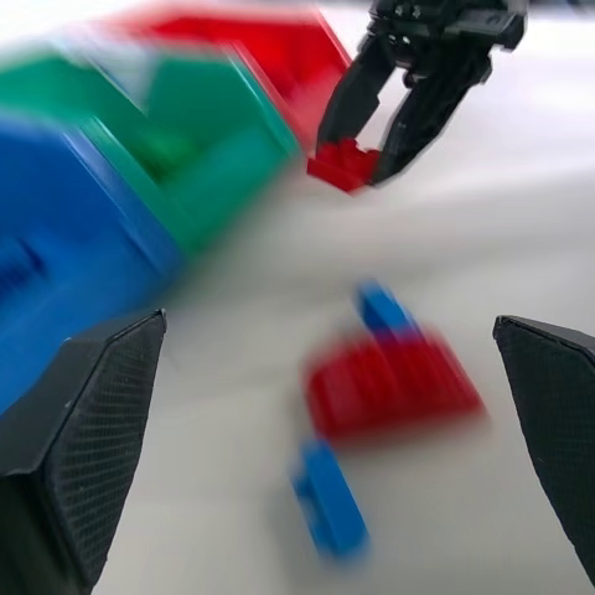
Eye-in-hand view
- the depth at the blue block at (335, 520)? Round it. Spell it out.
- Fourteen centimetres
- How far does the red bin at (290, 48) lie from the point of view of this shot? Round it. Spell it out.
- Thirty-nine centimetres
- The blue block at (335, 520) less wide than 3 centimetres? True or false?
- True
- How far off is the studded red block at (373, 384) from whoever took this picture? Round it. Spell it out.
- Eighteen centimetres
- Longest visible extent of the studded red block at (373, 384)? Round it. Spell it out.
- Six centimetres
